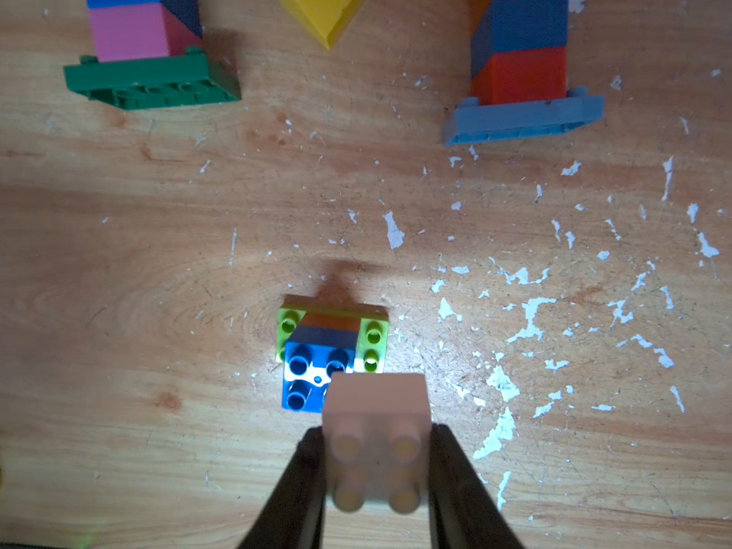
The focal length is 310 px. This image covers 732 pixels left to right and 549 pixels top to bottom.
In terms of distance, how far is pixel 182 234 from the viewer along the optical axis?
185 millimetres

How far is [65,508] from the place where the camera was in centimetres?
23.0

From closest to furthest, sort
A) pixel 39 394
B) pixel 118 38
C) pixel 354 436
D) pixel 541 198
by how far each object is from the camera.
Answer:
1. pixel 354 436
2. pixel 118 38
3. pixel 541 198
4. pixel 39 394

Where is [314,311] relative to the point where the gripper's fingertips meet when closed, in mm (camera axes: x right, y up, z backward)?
(-34, 29, -83)

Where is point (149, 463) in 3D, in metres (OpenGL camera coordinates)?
(-0.146, -0.119, -0.218)

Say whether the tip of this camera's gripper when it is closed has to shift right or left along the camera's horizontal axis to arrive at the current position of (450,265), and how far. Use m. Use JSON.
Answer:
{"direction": "right", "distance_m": 0.045}

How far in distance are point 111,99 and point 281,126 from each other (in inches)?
3.26

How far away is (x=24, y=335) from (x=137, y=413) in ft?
0.270

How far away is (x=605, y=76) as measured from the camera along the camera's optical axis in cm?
15.4

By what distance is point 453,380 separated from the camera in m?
0.193

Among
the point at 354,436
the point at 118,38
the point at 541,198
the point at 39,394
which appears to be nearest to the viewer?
the point at 354,436

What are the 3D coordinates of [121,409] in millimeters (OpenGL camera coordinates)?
(-160, -82, -211)

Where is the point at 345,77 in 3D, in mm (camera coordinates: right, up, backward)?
(-10, 98, -162)

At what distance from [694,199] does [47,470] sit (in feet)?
1.438

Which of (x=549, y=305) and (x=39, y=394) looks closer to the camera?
(x=549, y=305)

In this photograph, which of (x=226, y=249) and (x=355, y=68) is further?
(x=226, y=249)

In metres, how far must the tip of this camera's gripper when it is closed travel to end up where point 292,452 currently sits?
0.140

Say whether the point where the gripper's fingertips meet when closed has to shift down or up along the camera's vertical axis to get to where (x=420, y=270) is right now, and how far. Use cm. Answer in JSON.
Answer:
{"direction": "up", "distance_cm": 5.1}

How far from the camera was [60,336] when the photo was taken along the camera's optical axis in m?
0.202

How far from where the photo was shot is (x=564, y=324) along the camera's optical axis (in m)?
0.181

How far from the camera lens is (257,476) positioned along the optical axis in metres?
0.215

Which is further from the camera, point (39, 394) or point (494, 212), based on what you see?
point (39, 394)

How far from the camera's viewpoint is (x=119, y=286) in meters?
0.193

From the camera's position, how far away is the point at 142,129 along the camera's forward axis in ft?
0.570

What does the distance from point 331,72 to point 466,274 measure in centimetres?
12.7

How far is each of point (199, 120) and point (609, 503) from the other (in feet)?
1.116

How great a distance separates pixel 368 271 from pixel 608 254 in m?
0.139
